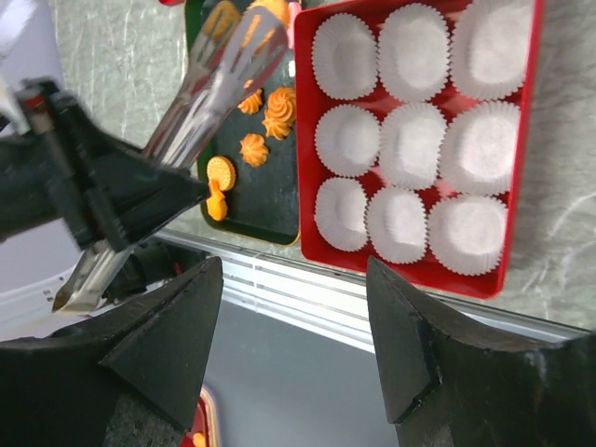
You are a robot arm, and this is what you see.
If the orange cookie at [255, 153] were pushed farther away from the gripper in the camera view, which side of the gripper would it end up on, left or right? Left.
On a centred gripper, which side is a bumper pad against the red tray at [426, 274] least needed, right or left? Left.
